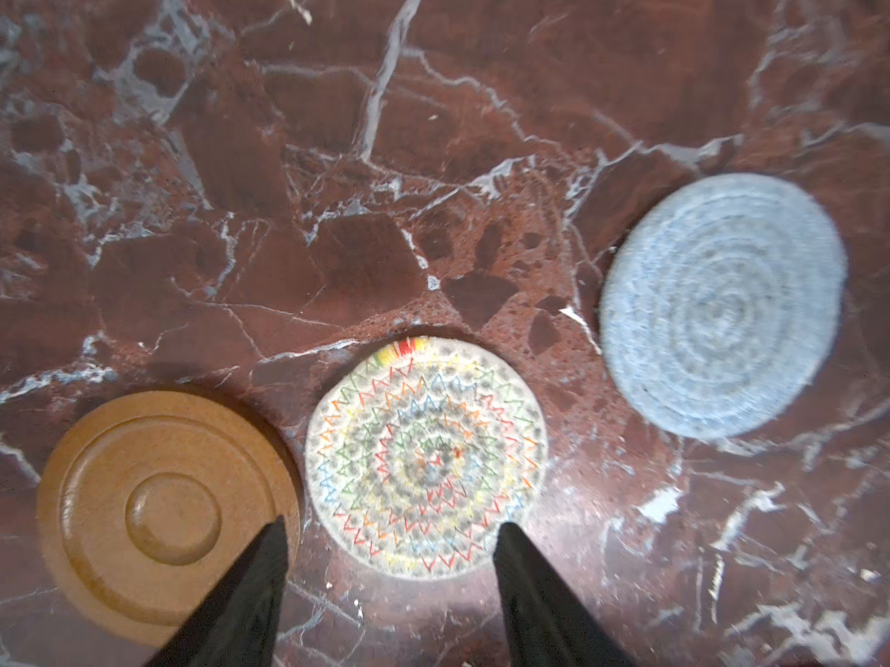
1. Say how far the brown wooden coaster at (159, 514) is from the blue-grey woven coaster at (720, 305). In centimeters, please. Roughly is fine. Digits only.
26
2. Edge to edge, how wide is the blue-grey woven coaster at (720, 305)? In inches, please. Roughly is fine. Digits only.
4
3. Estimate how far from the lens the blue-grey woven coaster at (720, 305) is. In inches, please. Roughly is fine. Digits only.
6
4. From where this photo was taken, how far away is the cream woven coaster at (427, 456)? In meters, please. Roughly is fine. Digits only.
0.17
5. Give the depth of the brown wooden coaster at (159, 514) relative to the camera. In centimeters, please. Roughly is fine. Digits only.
16
